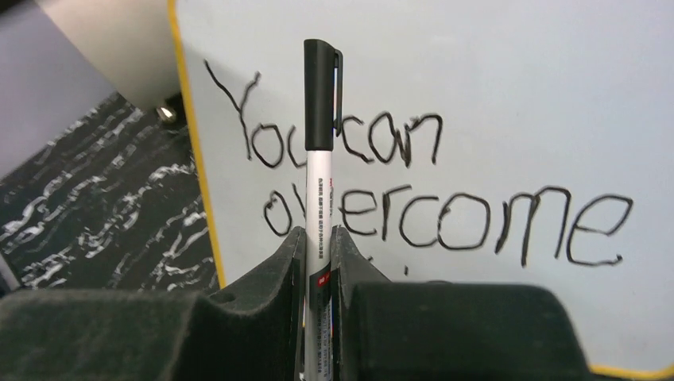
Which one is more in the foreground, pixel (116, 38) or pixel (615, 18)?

pixel (615, 18)

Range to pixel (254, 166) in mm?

256

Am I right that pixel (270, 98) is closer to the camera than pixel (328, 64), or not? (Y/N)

N

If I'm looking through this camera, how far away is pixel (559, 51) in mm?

184

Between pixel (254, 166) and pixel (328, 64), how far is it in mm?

143

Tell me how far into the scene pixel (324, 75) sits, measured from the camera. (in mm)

128

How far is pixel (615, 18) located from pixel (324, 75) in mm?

159

